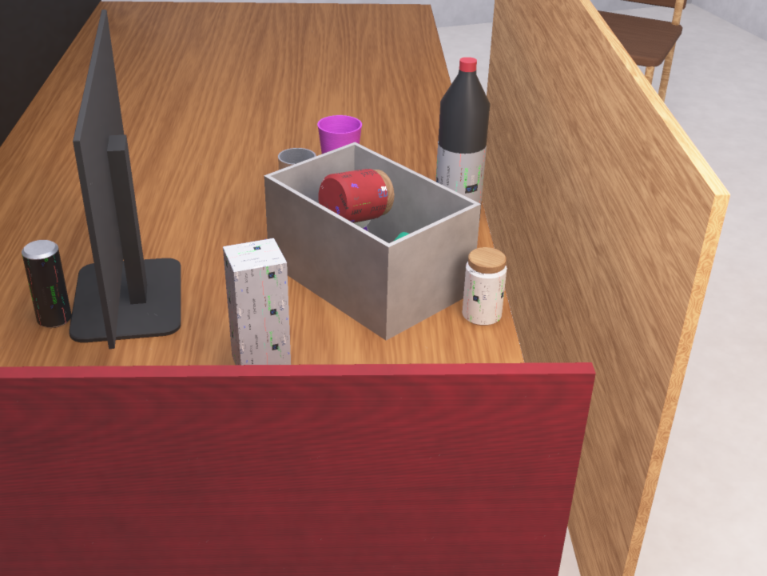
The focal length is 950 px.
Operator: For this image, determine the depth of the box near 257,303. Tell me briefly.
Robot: Estimated at 1.32 m.
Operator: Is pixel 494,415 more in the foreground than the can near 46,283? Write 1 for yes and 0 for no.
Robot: 1
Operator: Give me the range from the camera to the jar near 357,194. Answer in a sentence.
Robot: I'd say 1.51 m.
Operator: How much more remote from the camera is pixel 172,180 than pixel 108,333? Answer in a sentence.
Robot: Pixel 172,180 sits 0.62 m further back.
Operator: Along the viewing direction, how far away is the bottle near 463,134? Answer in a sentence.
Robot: I'd estimate 1.66 m.
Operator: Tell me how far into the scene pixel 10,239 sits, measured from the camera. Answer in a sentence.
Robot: It's roughly 1.71 m from the lens.
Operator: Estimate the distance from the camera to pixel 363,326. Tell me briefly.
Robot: Around 1.51 m.
